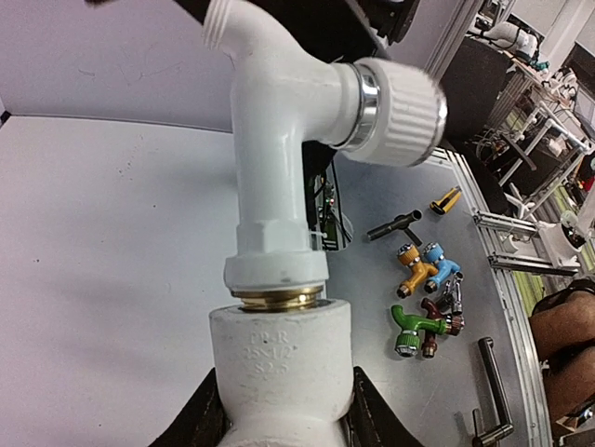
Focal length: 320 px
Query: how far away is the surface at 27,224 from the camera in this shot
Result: 44.2cm
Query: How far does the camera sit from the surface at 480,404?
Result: 42.7cm
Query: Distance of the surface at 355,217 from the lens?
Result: 61.3cm
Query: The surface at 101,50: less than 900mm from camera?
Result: Yep
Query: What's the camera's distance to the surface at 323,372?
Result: 6.4cm
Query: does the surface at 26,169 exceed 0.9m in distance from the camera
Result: Nope
